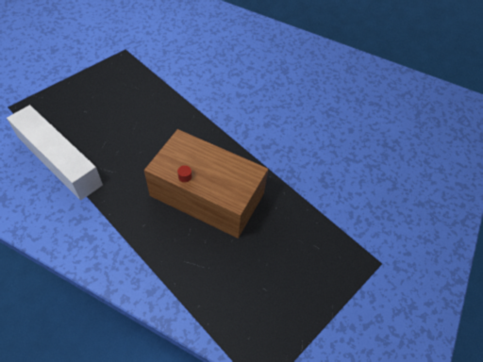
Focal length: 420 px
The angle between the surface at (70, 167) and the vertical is 90 degrees.
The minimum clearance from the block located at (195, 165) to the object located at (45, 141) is 8.0 centimetres.
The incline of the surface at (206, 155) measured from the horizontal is 0 degrees.
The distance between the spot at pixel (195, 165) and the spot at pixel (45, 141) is 24.8 centimetres.
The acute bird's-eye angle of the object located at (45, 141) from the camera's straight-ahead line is 52 degrees.
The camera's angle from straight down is 35 degrees.
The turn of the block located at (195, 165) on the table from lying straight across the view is 27 degrees.
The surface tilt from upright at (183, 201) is 0 degrees.
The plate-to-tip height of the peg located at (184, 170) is 1.5 centimetres.
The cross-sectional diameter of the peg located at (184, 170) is 2.0 centimetres.
